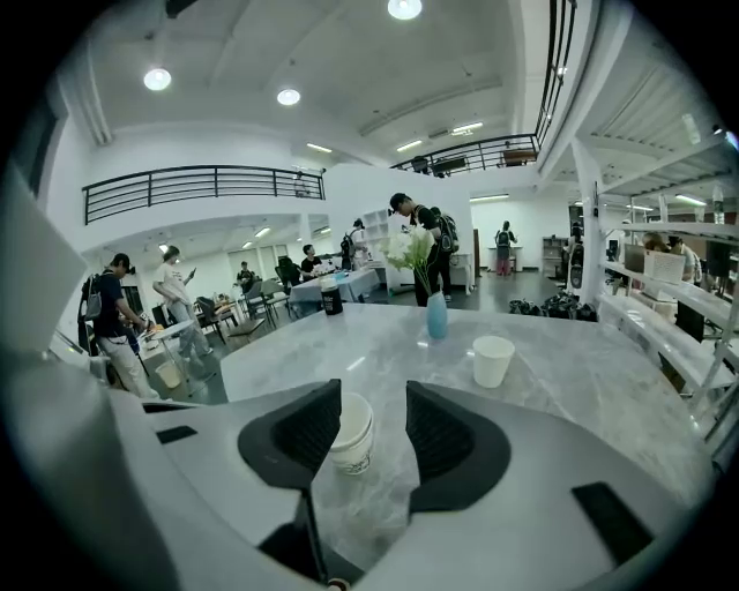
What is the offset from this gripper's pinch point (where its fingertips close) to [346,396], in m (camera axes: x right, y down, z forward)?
(-0.024, 0.062, 0.079)

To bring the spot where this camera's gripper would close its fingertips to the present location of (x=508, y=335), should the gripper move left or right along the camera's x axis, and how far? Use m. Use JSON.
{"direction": "right", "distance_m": 0.376}

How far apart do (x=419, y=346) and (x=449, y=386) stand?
15.2cm

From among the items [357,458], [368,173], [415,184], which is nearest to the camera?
[357,458]

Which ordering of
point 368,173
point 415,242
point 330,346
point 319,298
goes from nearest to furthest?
point 415,242 < point 330,346 < point 319,298 < point 368,173

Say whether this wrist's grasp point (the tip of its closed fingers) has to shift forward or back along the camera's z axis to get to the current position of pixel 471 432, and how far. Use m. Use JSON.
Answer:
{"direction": "back", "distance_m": 0.055}

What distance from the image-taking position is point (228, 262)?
13.990 ft

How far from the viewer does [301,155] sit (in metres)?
4.143

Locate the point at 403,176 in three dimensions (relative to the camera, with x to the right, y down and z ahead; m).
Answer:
(0.664, -2.679, 3.358)

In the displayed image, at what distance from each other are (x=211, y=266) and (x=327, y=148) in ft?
16.061

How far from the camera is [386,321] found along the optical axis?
2.048 feet

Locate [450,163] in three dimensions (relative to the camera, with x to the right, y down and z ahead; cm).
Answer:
(215.2, -373.2, 390.2)

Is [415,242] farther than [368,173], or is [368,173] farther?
[368,173]

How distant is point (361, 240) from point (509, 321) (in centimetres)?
409.3

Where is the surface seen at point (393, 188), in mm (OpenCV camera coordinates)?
(443, -2443, 3527)

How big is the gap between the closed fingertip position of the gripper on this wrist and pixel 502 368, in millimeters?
272

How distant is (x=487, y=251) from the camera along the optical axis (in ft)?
14.369

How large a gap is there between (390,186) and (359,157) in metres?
2.829

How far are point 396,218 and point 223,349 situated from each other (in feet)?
13.545

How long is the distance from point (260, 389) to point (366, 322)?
403 millimetres

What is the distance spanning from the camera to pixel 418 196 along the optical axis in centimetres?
331.7

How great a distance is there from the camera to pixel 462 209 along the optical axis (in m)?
2.993

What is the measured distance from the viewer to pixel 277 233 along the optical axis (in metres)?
4.737

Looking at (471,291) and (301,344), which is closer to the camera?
(301,344)

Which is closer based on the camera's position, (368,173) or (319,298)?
(319,298)

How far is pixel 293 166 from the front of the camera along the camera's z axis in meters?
4.003

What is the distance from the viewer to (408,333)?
1.690 ft
